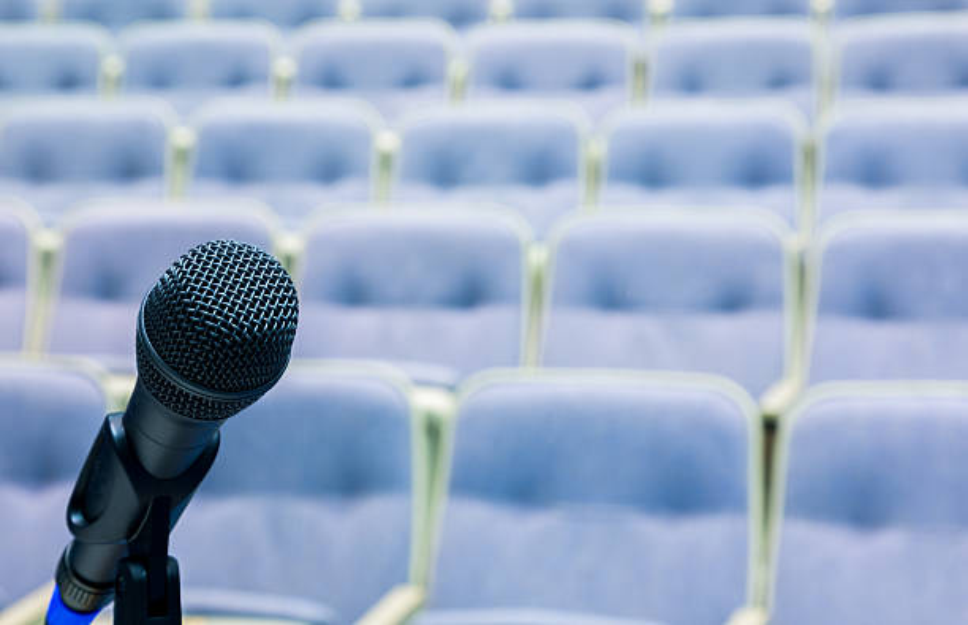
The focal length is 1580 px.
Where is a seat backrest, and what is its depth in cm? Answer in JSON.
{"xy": [703, 147], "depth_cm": 399.5}
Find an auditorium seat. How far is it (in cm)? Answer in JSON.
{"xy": [669, 293], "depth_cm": 332.5}
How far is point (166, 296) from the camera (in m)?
1.548
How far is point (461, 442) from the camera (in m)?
2.762
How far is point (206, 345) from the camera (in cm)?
152.5
